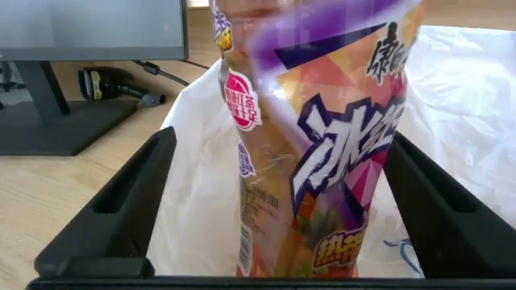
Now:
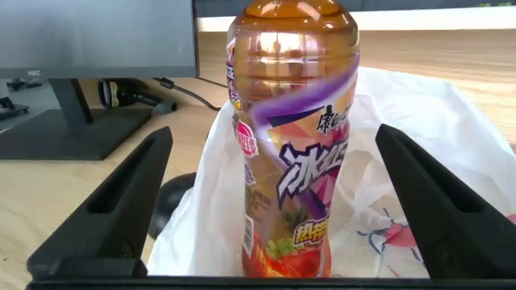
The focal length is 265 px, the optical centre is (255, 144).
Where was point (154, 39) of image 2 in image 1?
[135, 15]
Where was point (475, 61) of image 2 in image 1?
hidden
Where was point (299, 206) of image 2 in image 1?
[325, 210]
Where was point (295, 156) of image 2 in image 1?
[327, 123]
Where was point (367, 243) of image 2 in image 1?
[399, 258]
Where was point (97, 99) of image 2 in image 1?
[78, 91]
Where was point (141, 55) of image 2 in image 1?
[120, 33]
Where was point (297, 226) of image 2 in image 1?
[319, 241]
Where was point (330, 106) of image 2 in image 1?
[394, 26]
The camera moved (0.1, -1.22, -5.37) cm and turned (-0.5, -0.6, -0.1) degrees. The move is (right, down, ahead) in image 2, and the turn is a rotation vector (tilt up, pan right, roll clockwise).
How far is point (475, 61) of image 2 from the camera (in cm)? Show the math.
Match in image 1: hidden, so can't triangulate
Depth ~ 35.6 cm
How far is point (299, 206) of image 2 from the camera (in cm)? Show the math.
Match in image 1: (325, 210)
Lens distortion: small
Corrected for the turn = (325, 210) rotated by (0.5, 0.6, 0.1) degrees = (328, 208)
Disparity in x = 328 - 299 = 29 px
Pixels from centre = 328 - 255 = 73 px
Depth = (focal length * move right - pixels from centre * move ahead) / disparity = (265 * 0.1 - 73 * (-5.37)) / 29 = (26.5 - (-392.01)) / 29 = 418.51 / 29 = 14.4 cm
